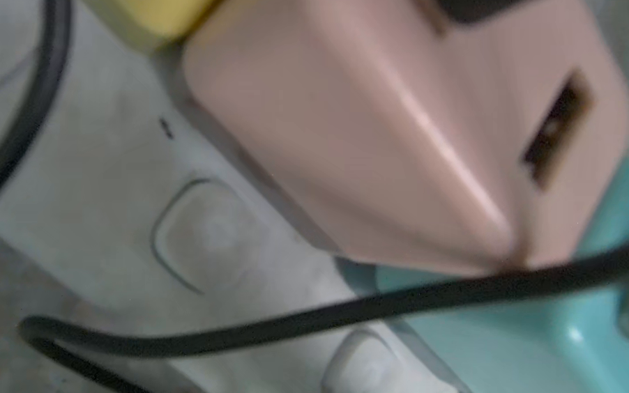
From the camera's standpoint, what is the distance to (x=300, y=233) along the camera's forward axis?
8.2 centimetres

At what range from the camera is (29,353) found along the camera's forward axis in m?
0.09

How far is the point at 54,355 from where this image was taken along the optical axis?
0.09 metres

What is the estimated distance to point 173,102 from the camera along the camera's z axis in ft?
0.24

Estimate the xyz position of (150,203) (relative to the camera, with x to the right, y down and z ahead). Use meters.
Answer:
(-0.026, 0.001, 0.072)

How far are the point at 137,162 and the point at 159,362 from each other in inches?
1.95

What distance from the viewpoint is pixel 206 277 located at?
7.6cm

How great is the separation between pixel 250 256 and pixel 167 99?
0.089ft

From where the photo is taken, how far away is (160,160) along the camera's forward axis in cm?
7.2

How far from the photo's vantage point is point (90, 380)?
94 millimetres

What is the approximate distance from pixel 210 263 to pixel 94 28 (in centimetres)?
3.7

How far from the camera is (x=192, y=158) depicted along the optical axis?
0.07 meters

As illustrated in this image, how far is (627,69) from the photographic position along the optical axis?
19.6 centimetres

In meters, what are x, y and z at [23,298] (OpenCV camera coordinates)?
(-0.057, 0.019, 0.088)

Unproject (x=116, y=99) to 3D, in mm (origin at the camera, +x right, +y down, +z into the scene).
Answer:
(-29, -13, 69)

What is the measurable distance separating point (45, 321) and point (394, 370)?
0.226ft
